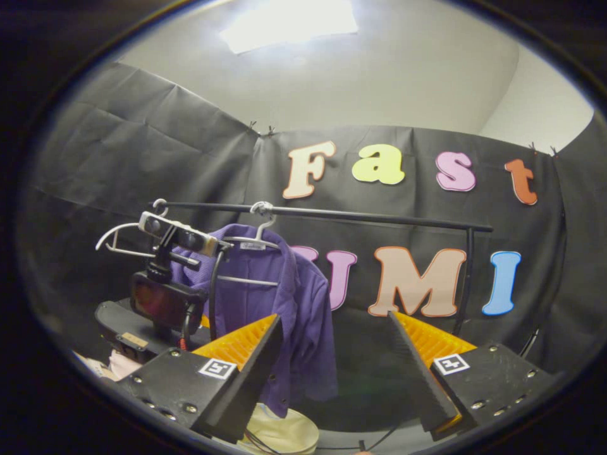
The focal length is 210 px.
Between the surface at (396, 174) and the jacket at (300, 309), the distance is 29.0 inches.
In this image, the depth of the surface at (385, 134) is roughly 35.6 inches.
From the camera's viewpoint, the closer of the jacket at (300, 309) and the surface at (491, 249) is the jacket at (300, 309).
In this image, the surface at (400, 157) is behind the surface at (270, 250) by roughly 15.1 inches.
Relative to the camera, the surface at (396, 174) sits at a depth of 31.2 inches.
